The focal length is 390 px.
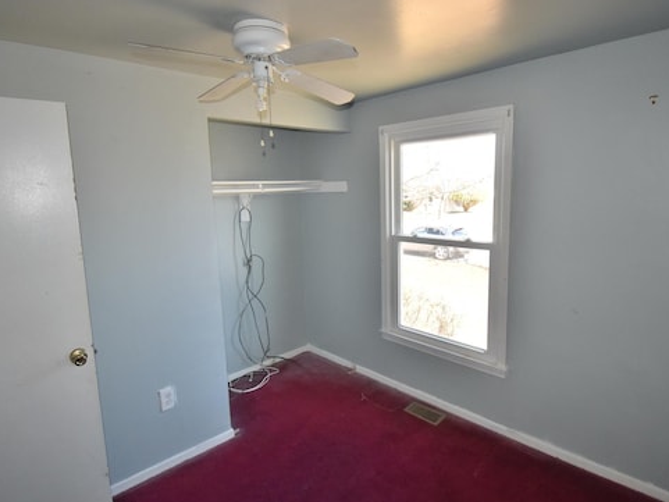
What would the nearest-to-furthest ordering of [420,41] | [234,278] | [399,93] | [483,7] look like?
1. [483,7]
2. [420,41]
3. [399,93]
4. [234,278]

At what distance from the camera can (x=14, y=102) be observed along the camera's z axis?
5.18 ft

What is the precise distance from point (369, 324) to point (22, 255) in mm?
2297

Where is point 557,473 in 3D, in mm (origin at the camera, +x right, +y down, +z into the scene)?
(1220, 1218, 2085)

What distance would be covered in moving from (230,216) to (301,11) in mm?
2002

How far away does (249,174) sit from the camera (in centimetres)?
327

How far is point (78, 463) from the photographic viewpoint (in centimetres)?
181

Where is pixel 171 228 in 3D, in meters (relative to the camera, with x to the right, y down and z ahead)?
(-0.91, -0.12, 2.25)

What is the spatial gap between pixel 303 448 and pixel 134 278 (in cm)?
142

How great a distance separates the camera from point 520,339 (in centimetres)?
230

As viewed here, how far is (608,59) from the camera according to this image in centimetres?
182

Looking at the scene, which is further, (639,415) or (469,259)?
(469,259)

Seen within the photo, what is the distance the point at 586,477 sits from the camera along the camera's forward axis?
2038mm

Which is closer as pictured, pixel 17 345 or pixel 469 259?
pixel 17 345

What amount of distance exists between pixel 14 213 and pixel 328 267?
2270 millimetres

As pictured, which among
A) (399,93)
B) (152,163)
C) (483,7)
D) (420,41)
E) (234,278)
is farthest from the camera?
(234,278)

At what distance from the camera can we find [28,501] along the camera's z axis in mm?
1718

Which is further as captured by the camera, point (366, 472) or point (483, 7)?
point (366, 472)

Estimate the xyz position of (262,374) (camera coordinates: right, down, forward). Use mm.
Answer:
(-618, 1073, 3414)

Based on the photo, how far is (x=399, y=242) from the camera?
9.50 feet

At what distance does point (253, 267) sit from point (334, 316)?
835 millimetres

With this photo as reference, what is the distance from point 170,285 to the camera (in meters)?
2.28

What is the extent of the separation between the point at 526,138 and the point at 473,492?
1.92 m
